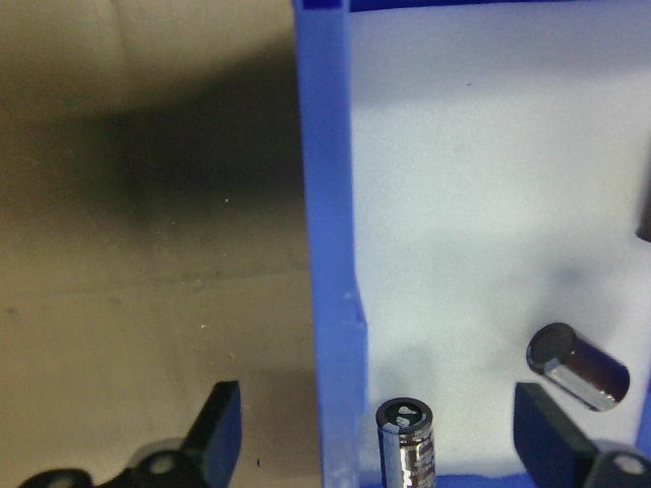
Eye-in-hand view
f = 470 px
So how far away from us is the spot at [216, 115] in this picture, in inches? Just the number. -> 9
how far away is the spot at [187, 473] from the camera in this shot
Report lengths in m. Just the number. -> 0.10
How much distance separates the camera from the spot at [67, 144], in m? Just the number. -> 0.24
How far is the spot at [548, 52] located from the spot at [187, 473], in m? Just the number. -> 0.24
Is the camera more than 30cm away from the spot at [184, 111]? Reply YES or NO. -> NO
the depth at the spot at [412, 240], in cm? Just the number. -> 26
